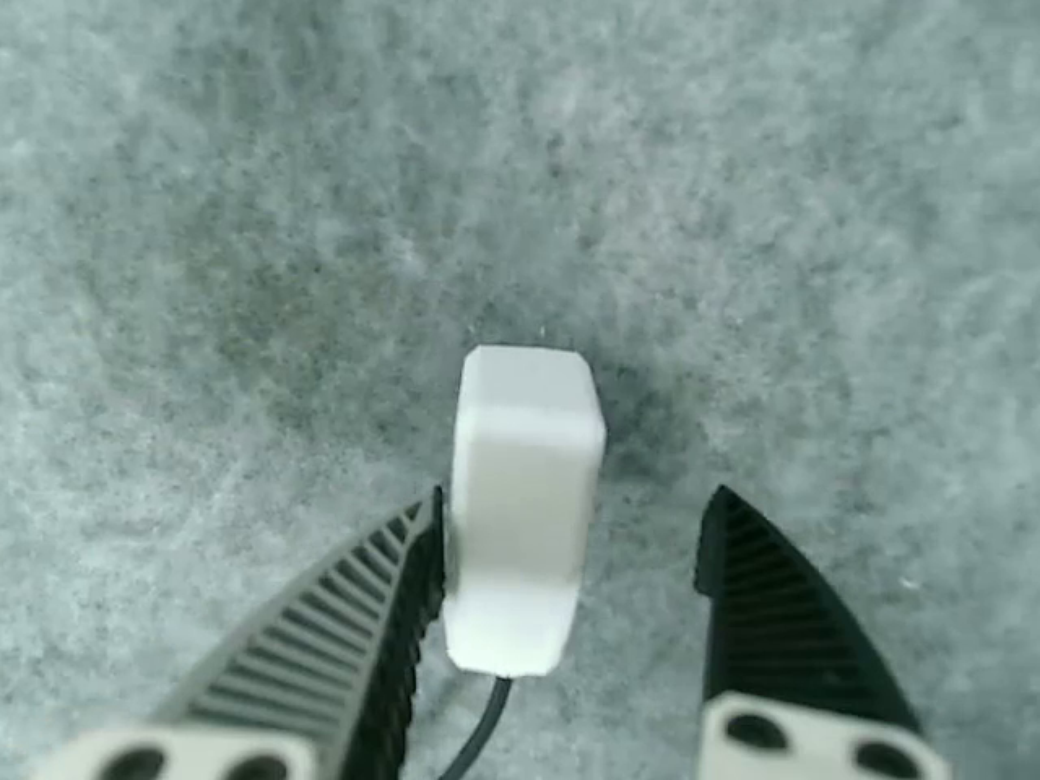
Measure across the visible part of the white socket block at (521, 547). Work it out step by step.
Actual span: about 5.3 cm
Edge pixels: (512, 679), (535, 348)
Span in the image = sqrt((535 - 512)^2 + (679 - 348)^2) = 332 px
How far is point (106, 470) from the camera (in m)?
0.138
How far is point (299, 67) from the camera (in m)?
0.110
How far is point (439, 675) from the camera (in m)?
0.148
